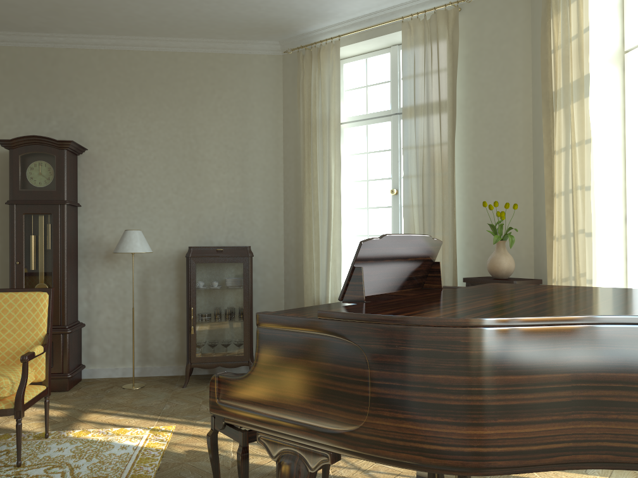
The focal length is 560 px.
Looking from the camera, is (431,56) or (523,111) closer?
(523,111)

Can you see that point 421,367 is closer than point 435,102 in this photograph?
Yes

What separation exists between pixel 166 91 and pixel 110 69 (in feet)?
2.03

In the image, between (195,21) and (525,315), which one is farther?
(195,21)

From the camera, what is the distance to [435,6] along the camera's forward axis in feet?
16.5

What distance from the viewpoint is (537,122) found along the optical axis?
4.45 meters

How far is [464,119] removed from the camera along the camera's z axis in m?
4.89

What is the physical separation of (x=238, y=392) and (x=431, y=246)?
1.18m

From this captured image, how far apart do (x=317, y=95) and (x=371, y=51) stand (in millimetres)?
764

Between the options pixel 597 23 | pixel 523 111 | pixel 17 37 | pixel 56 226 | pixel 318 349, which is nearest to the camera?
pixel 318 349

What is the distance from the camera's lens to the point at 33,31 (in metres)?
5.74

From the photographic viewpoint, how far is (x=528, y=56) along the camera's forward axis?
4554 millimetres

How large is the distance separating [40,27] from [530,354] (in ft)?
19.1

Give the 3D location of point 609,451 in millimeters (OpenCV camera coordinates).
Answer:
(843, 619, 1632)

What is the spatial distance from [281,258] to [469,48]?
286 cm

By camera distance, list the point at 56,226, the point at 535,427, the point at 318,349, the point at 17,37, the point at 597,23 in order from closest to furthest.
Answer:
the point at 535,427
the point at 318,349
the point at 597,23
the point at 56,226
the point at 17,37

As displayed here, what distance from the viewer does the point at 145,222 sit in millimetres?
6003

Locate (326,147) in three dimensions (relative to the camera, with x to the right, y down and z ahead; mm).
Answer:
(72, -918, 5597)

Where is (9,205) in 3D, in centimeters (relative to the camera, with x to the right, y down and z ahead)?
(-323, -35, 584)

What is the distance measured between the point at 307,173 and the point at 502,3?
235 cm

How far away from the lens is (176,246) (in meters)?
6.04

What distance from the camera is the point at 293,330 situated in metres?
1.88

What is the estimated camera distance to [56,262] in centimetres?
542
